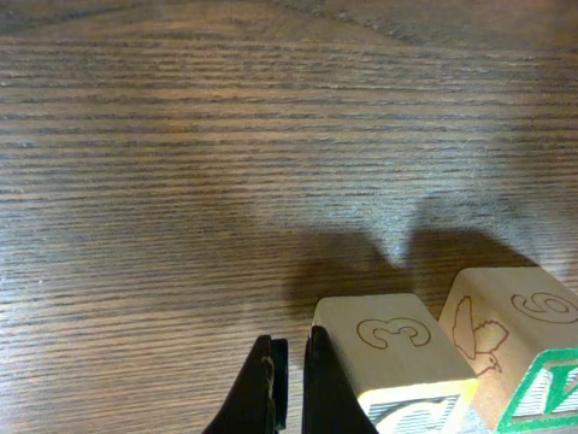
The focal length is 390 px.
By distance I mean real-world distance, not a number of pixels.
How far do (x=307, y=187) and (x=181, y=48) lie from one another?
0.039 metres

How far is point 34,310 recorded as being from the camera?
0.294 ft

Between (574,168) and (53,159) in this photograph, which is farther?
(574,168)

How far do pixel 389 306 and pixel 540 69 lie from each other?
66 mm

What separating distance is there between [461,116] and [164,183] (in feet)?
0.222

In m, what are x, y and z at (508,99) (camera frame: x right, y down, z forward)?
(0.050, -0.027, 0.090)

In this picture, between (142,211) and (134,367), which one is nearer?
(142,211)

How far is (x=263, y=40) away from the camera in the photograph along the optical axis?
0.073 metres

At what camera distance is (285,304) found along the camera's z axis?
0.342ft

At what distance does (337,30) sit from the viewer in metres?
0.075

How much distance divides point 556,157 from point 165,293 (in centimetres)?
10.5

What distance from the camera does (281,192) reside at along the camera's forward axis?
89mm

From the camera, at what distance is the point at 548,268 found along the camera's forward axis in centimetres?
12.0

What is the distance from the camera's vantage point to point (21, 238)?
8.1 centimetres

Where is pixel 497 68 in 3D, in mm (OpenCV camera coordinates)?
(46, -32, 86)

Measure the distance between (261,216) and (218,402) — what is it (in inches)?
2.51

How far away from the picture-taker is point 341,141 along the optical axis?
86mm

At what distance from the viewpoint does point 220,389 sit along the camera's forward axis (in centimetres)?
11.5

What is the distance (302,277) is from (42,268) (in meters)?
0.061

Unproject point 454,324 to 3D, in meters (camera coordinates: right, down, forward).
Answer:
(0.047, 0.031, 0.113)
